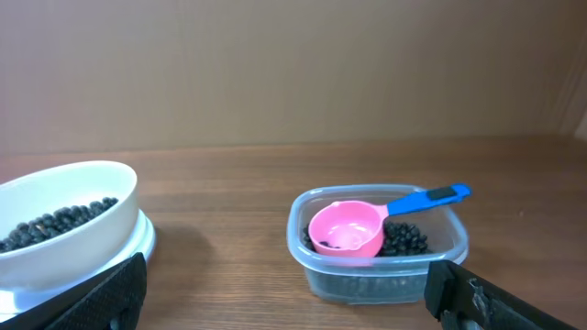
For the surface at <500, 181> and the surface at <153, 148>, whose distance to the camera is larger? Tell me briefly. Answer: I think the surface at <153, 148>.
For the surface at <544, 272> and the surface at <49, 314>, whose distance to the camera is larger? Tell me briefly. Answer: I think the surface at <544, 272>.
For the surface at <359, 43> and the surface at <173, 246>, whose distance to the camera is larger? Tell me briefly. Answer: I think the surface at <359, 43>.
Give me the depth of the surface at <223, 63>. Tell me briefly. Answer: Somewhere near 0.567 meters.
